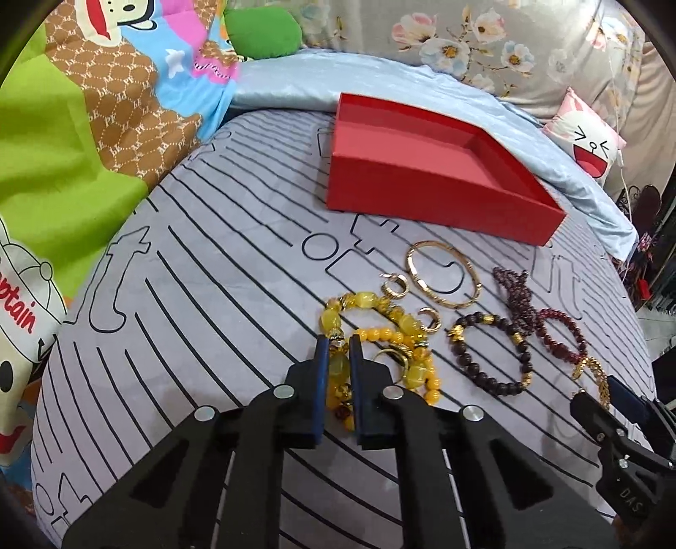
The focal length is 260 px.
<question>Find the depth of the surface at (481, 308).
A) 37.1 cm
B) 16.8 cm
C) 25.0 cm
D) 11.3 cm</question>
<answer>B</answer>
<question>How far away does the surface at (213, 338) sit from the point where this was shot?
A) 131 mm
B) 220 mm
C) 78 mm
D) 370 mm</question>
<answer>A</answer>
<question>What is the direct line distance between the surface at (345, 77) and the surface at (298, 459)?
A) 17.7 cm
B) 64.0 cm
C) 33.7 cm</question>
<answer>B</answer>
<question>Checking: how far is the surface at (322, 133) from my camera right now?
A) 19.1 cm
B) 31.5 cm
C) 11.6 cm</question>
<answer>B</answer>
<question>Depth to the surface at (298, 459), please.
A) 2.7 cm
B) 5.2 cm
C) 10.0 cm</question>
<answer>C</answer>
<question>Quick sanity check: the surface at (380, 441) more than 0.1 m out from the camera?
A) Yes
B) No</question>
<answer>B</answer>
